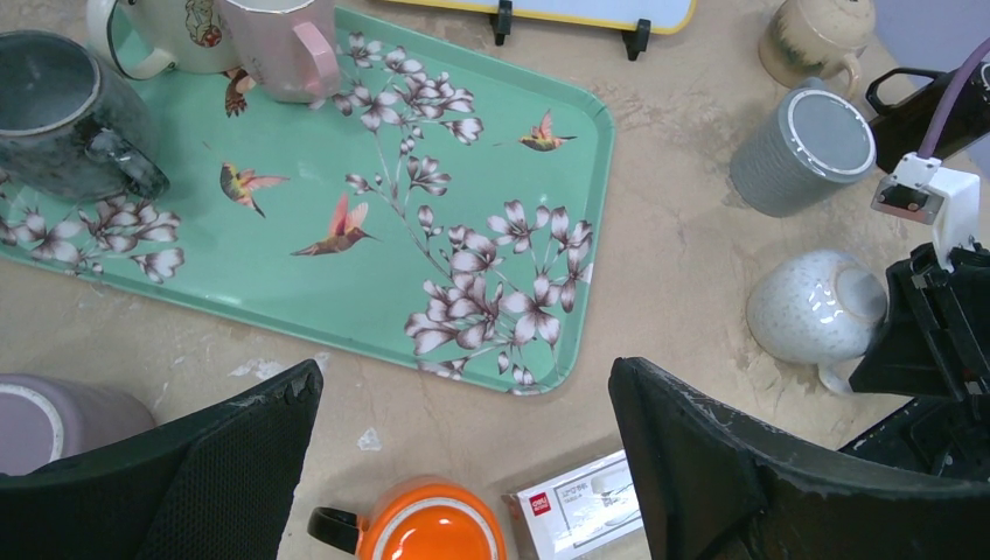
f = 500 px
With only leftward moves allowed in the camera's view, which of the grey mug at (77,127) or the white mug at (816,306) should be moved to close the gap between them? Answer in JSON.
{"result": "the white mug"}
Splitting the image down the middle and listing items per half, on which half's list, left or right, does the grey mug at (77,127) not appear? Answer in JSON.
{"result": "right"}
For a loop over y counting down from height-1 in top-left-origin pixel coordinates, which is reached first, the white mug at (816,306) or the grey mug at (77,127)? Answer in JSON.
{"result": "the white mug"}
